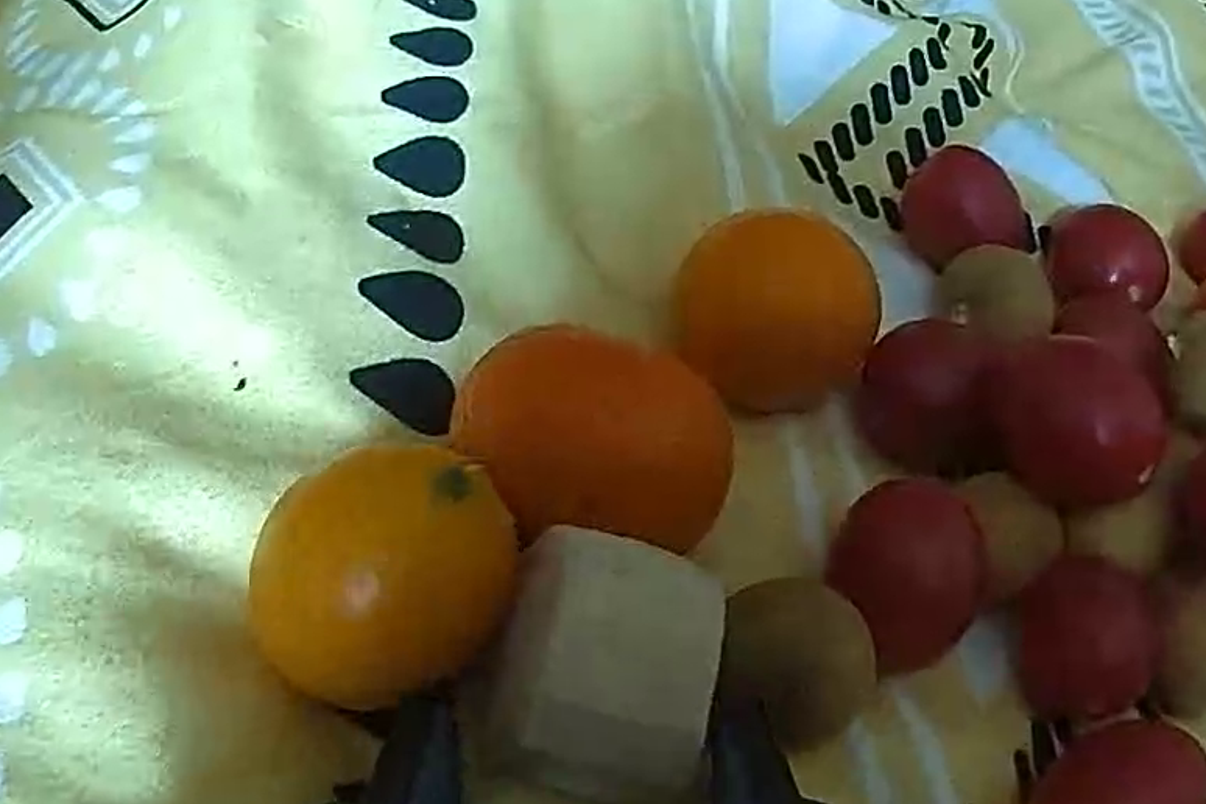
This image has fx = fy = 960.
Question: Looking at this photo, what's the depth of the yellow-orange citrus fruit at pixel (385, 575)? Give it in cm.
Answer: 10.6 cm.

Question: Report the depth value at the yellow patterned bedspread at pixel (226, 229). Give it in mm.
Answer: 160 mm.

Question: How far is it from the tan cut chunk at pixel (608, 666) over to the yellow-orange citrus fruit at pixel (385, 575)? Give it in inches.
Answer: 1.1 in.

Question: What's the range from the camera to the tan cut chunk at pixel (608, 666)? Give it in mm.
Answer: 108 mm.

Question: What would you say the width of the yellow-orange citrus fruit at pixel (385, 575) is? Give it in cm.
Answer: 3.5 cm.

